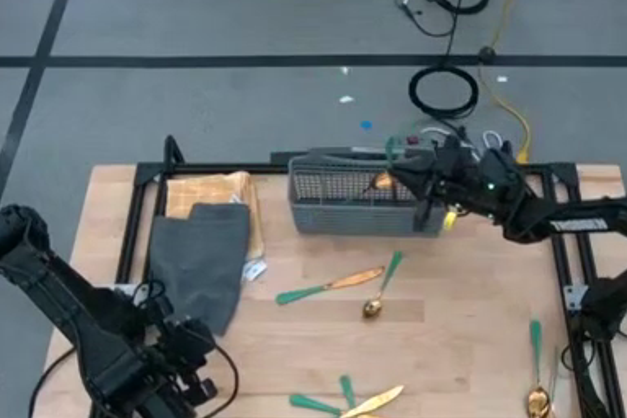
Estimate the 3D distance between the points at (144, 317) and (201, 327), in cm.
11.2
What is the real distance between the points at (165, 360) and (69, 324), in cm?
15.8
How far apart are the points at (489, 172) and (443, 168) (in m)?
0.074
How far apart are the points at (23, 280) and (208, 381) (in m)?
0.305
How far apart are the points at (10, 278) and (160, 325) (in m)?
0.236
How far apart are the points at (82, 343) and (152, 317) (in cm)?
17.0
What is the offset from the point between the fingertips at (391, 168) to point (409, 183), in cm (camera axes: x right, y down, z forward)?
3.2, 2.8, -0.9
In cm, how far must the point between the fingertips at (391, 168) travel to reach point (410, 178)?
4.8
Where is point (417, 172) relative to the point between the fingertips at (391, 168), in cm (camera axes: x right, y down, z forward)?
4.5, 0.8, -1.5
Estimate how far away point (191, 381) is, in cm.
82.4
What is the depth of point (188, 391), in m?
0.816
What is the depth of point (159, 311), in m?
0.814
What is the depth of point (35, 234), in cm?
68.4
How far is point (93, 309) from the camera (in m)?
0.876
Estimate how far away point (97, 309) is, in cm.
88.1
